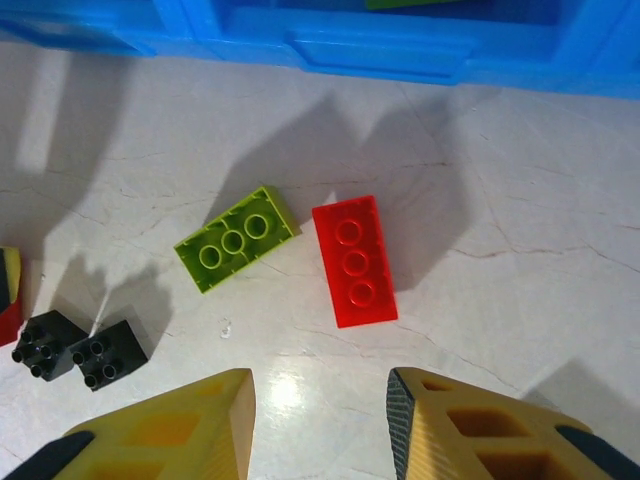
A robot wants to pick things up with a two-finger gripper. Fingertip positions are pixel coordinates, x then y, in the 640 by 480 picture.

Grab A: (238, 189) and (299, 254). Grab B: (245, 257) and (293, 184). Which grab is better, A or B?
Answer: A

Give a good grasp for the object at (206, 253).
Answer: [[220, 198], [269, 278]]

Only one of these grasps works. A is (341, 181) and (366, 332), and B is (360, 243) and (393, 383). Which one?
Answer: A

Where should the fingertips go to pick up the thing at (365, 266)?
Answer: [[310, 266], [409, 248]]

